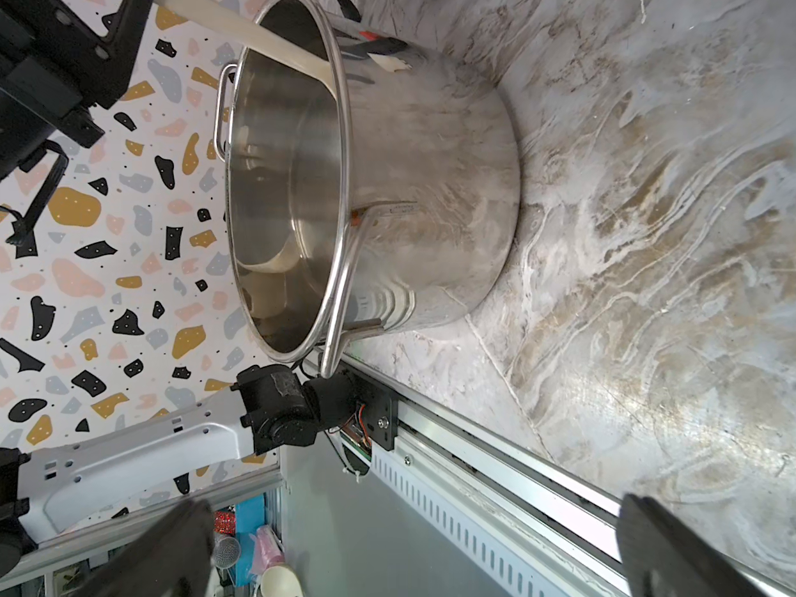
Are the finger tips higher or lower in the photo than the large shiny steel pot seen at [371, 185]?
Lower.
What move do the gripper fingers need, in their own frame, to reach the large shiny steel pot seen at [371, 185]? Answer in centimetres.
Left by 3.1 centimeters, up by 1.9 centimeters, forward by 18.5 centimeters.
